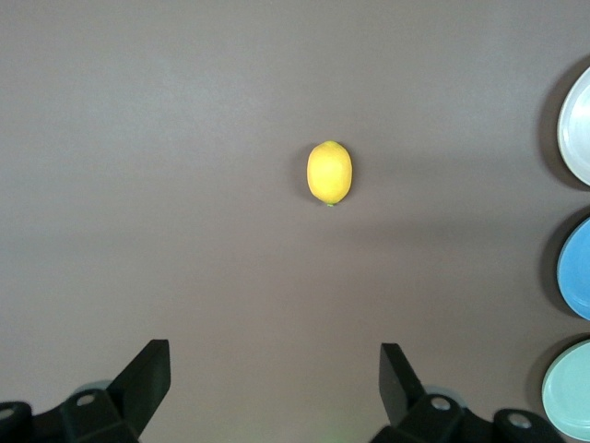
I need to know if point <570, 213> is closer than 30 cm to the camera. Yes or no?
no
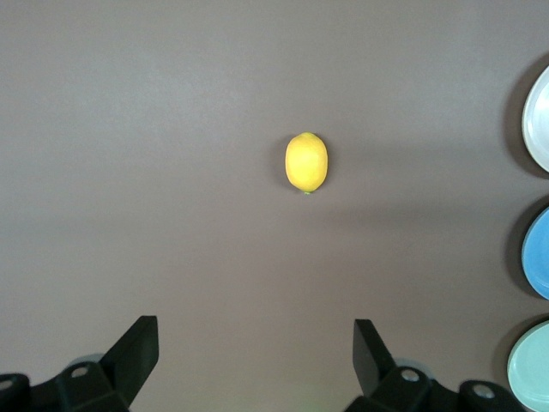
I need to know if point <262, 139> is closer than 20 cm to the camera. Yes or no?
no
